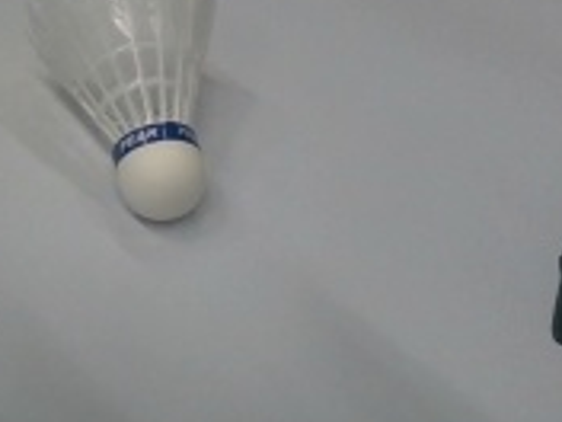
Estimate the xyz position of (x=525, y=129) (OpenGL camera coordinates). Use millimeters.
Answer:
(90, 31, -271)

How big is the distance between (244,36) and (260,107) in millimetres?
48

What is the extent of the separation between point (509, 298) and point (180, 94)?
11.2 cm

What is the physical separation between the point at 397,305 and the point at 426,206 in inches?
1.73

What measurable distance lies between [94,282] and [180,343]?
30mm

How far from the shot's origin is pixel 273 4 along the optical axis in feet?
1.014

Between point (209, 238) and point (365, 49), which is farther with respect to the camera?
point (365, 49)

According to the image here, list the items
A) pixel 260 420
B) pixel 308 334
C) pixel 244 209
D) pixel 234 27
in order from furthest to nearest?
pixel 234 27, pixel 244 209, pixel 308 334, pixel 260 420

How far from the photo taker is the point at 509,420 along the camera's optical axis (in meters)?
0.181

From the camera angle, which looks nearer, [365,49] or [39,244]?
[39,244]

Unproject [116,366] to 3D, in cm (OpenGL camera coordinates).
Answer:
(-4.1, -3.8, -17.0)

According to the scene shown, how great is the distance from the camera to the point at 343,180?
234 millimetres

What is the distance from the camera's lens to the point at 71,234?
0.196 metres

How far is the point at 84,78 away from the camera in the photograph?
203 mm

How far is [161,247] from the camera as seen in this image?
199mm

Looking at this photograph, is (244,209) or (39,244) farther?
(244,209)

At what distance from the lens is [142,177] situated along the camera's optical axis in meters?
0.191

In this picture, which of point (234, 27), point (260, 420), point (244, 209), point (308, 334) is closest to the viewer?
point (260, 420)

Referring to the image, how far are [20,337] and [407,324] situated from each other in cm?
10.3

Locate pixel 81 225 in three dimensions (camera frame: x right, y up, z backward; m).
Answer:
(-0.059, -0.004, -0.198)

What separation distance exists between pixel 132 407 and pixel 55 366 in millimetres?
22

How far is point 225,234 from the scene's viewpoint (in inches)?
8.16

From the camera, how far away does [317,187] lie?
9.01 inches
